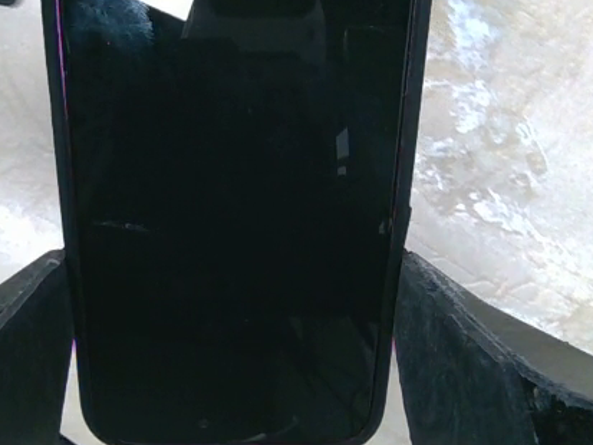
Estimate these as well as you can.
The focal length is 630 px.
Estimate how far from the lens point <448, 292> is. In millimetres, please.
117

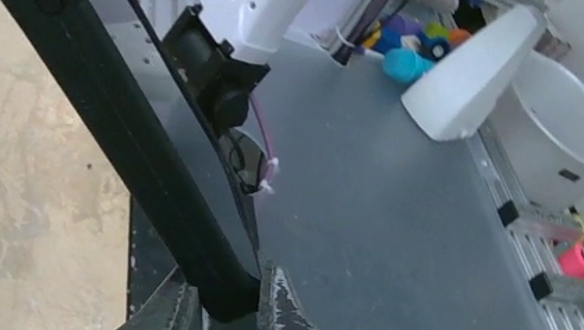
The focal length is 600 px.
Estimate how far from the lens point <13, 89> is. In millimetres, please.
546

